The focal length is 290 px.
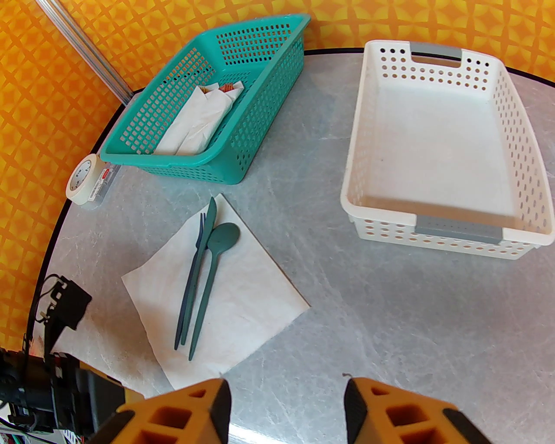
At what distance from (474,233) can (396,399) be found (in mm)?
179

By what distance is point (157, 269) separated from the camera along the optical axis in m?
0.378

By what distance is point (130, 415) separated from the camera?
5.8cm

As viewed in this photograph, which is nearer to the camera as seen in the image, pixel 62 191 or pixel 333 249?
pixel 333 249

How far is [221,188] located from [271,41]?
0.305 m

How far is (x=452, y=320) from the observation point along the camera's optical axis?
0.796 ft

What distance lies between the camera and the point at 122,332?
0.358 metres

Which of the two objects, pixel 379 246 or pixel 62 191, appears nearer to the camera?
pixel 379 246

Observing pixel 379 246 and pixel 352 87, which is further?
pixel 352 87

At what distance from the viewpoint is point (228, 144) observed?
1.024ft

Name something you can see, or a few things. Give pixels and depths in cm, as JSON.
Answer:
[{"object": "paper napkin", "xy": [256, 295], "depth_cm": 31.8}, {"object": "teal basket", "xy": [151, 158], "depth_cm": 31.6}, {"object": "packet", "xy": [102, 184], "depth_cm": 49.5}, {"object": "utensils", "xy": [193, 278], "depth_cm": 34.4}, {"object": "white basket", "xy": [356, 131], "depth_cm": 26.3}, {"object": "tape roll", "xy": [80, 180], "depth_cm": 55.1}]

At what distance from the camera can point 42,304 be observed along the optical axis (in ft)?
1.512

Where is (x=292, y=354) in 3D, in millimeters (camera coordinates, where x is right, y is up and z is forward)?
(12, -118, 282)

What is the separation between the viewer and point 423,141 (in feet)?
1.078

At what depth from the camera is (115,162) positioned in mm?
350

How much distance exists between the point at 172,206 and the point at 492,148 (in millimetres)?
467

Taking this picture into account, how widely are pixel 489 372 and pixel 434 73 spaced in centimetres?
39.9

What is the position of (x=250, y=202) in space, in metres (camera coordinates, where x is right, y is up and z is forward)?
(-0.040, 0.046, 0.374)
